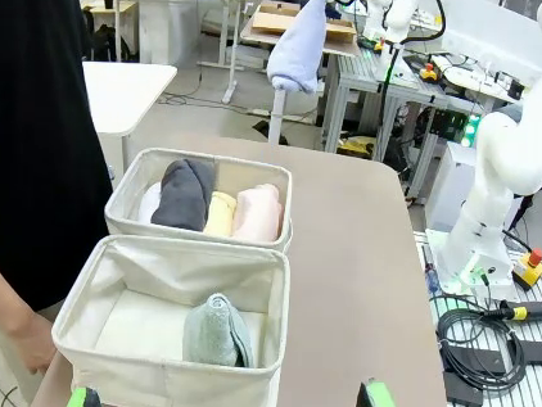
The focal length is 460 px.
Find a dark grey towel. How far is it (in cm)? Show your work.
Position in the image: (189, 179)
Edge pixels: (162, 189), (210, 200)
Apparent size = √((210 - 162)² + (200 - 189)²) = 49 px
Real size ≈ 8.2 cm
Distance = focal length × real size / apparent size = 460 × 8.2 / 49 = 77.0 cm
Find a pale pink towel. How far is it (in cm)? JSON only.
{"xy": [258, 215], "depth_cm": 76.7}
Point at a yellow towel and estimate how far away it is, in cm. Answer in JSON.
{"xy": [224, 204], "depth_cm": 83.0}
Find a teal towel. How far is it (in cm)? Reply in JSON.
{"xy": [217, 339], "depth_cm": 51.8}
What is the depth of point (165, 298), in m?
0.740
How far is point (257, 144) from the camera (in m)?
1.167
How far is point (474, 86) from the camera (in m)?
1.985
